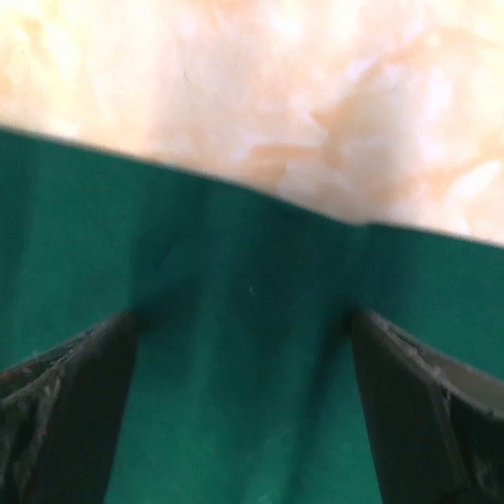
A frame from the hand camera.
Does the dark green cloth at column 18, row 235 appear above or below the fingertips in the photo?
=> above
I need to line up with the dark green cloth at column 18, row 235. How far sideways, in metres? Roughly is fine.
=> 0.07 metres to the left
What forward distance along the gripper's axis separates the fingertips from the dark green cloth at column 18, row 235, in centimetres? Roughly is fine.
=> 2 centimetres
